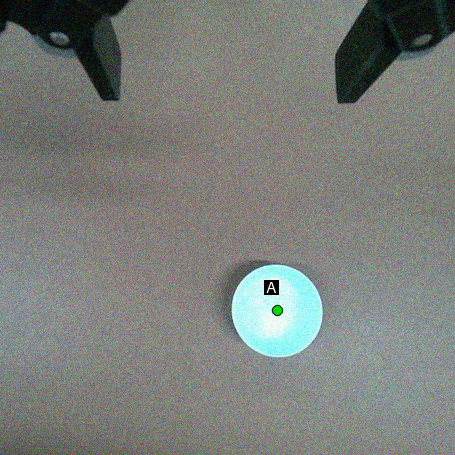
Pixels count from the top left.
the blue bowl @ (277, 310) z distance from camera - 52 cm.
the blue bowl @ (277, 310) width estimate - 12 cm.
